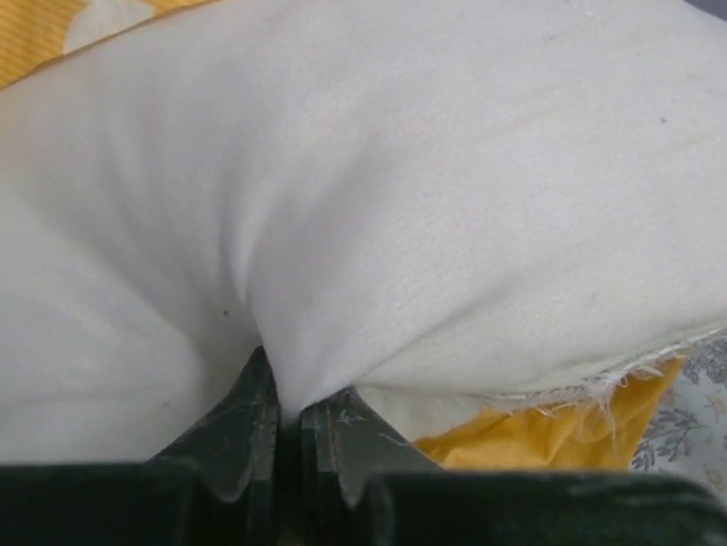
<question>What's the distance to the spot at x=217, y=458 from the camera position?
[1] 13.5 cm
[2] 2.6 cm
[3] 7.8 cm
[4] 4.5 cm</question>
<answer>3</answer>
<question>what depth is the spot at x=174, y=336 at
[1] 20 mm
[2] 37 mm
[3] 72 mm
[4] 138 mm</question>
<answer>4</answer>
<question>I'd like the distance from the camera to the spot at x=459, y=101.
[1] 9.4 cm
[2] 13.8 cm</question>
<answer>2</answer>
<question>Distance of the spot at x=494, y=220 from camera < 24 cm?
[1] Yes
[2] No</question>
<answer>1</answer>
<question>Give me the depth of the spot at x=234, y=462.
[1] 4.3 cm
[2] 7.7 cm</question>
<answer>2</answer>
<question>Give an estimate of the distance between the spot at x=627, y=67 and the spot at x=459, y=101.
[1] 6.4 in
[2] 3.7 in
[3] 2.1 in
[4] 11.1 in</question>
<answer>3</answer>
